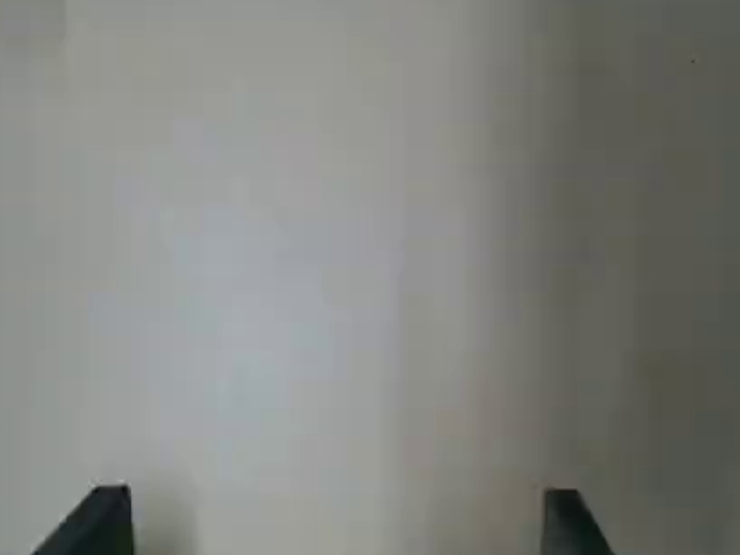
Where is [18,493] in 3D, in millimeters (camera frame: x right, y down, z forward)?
(-361, 221, 717)

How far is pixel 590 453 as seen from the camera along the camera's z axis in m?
0.687

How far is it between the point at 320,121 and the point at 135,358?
29.2cm

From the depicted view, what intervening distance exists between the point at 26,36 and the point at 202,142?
185 mm

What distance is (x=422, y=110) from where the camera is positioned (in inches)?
24.76

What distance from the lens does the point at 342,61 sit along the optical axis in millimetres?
624

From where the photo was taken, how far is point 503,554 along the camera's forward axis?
0.710 metres

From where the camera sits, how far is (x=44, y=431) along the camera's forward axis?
2.304 ft

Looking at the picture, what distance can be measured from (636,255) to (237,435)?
423 mm

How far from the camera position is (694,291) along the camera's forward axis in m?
0.651

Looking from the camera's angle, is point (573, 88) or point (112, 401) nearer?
point (573, 88)

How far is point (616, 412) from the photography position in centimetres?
67.8

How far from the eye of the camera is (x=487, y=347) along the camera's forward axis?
2.197 feet

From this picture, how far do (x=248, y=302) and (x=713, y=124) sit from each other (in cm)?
45.8

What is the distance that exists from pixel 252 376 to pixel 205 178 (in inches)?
7.68

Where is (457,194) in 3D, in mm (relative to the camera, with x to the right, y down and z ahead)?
(80, -76, 643)

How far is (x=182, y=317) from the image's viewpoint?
0.674m

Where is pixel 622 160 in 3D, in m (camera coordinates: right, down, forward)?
(0.230, -0.107, 0.631)

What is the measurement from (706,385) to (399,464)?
30.9 cm

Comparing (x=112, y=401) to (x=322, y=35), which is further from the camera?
(x=112, y=401)
